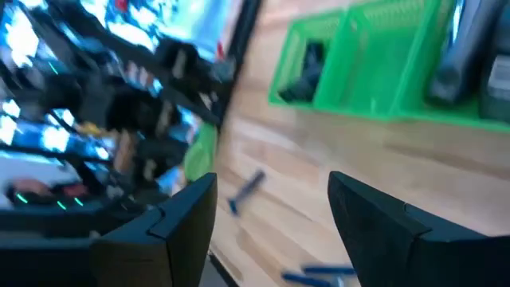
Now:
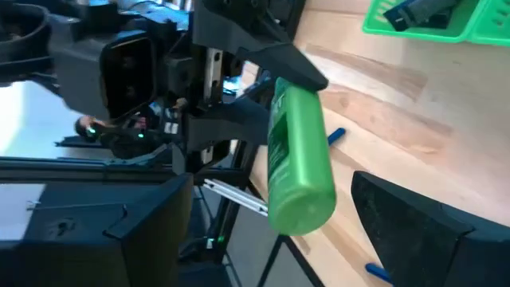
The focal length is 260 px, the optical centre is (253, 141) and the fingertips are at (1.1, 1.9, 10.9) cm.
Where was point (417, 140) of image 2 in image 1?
[305, 174]
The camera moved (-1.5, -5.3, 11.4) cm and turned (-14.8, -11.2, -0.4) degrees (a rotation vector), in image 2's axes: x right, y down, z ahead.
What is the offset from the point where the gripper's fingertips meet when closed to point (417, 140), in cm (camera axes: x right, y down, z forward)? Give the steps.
In image 1: (305, 174)
Lens distortion: small
With the camera's turn undone = (305, 174) rotated by (14.8, 11.2, 0.4) degrees = (361, 107)
Disparity in x = 361 - 417 = -56 px
Pixels from centre = 361 - 253 = 108 px
Depth = (focal length * move right - pixels from centre * move ahead) / disparity = (260 * (-1.5) - 108 * 11.4) / (-56) = (-390 - 1231.2) / (-56) = -1621.2 / (-56) = 28.9 cm
Right of the camera ~ 18.4 cm
Down from the camera ~ -0.1 cm
From the fingertips = (right, down, depth) - fingertips = (18.4, -0.1, 28.9) - (1.1, 1.9, 10.9) = (17.3, -2.0, 18.0) cm
Between the fingers? no
